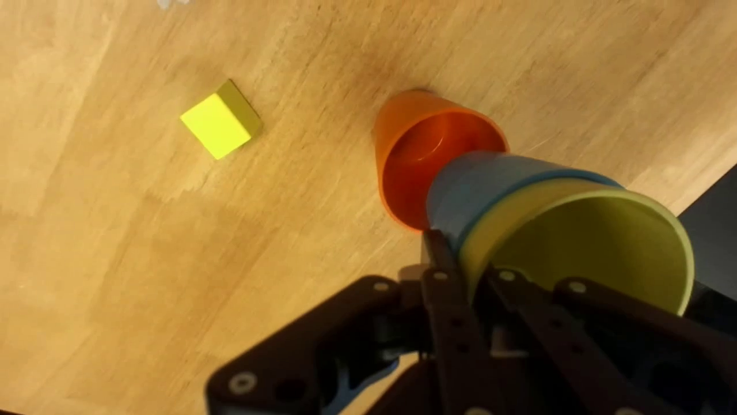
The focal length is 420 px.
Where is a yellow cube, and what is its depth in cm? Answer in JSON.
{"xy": [218, 124], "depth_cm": 26.0}
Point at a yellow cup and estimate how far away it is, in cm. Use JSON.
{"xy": [599, 248], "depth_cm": 17.9}
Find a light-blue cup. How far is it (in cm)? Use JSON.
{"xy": [478, 179], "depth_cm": 17.1}
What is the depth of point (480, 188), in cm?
16.3
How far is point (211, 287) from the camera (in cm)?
35.5
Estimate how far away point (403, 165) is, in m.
0.294
